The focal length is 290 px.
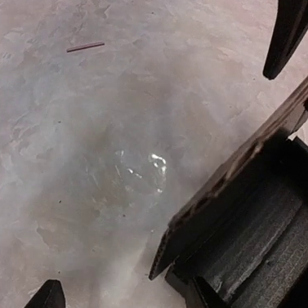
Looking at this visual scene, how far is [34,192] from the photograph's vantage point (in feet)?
0.56

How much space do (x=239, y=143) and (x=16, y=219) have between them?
0.17 metres

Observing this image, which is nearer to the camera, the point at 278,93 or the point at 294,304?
the point at 294,304

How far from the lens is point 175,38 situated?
0.884ft

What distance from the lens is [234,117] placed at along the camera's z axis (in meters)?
0.23

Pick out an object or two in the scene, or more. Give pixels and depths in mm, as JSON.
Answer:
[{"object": "box", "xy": [283, 238], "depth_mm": 179}]

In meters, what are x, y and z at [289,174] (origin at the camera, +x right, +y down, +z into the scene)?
(0.101, 0.015, 0.199)

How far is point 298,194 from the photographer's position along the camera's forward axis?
19.5 cm

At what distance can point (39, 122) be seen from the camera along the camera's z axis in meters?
0.20

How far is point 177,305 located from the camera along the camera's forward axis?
0.15m

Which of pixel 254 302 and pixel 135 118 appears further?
pixel 135 118

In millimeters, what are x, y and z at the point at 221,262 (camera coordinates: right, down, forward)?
(42, 66, 165)

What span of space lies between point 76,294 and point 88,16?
25.6 centimetres

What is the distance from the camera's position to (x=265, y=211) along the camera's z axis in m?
0.19

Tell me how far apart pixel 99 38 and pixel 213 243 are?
0.671ft

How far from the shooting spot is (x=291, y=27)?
0.333 ft

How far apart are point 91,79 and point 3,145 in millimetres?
89

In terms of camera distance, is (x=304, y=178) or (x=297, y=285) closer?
(x=297, y=285)
